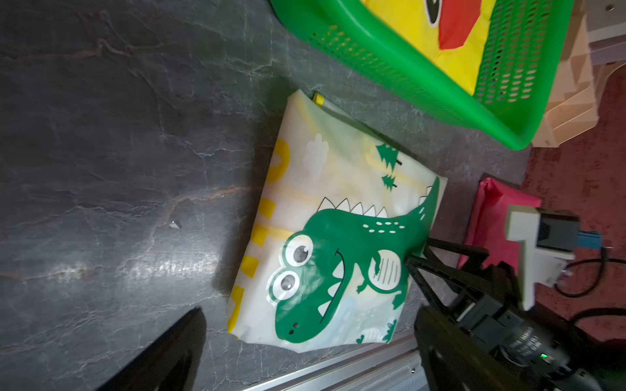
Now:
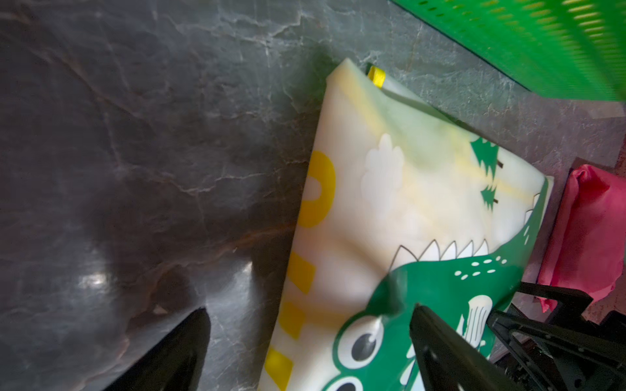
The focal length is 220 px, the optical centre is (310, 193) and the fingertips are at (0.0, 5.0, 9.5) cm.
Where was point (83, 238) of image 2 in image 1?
[138, 172]
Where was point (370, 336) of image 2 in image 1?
[304, 248]
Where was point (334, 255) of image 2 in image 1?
[286, 197]
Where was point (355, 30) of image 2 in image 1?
[306, 71]
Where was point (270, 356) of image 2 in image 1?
[244, 261]
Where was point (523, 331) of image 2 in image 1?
[424, 268]
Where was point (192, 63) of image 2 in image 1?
[208, 82]
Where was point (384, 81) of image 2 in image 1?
[323, 102]
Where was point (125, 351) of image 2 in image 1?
[151, 247]
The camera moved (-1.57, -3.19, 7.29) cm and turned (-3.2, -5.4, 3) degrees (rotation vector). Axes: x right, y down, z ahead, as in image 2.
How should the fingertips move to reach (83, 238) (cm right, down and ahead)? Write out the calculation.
In image 1: (138, 172)
Lens distortion: small
Corrected for the turn = (138, 172) rotated by (3.2, 5.4, -3) degrees = (167, 169)
Shift in x = 167 - 83 = 84 px
Pixels from centre = 167 - 310 = -143 px
Depth = (focal length * move right - pixels from centre * move ahead) / shift = (220 * (-1.57) - (-143) * 7.29) / 84 = (-345.4 - (-1042.47)) / 84 = 697.07 / 84 = 8.3 cm
Right of the camera = (x - centre x) * depth / focal length = (83 - 310) * 8.3 / 220 = -8.6 cm
Down from the camera = (y - centre y) * depth / focal length = (238 - 193) * 8.3 / 220 = 1.7 cm
From the fingertips = (right, down, depth) - fingertips = (-8.6, 1.7, 8.3) - (0.0, 5.0, 9.5) = (-8.6, -3.3, -1.2) cm
If I closed now, would that point be between the fingertips? no
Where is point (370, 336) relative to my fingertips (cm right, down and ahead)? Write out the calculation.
In image 1: (304, 248)
Lens distortion: small
Corrected for the turn = (304, 248) rotated by (3.2, 5.4, -3) degrees = (327, 235)
Shift in y = 235 - 336 = -101 px
Pixels from centre = 235 - 193 = 42 px
Depth = (focal length * move down - pixels from centre * move ahead) / shift = (220 * (-3.19) - 42 * 7.29) / (-101) = (-701.8 - 306.18) / (-101) = -1007.98 / (-101) = 10.0 cm
Right of the camera: about 2.7 cm
Down from the camera: about 6.1 cm
From the fingertips = (right, down, depth) - fingertips = (2.7, 6.1, 10.0) - (0.0, 5.0, 9.5) = (2.7, 1.1, 0.5) cm
If I closed now, would that point be between the fingertips? maybe
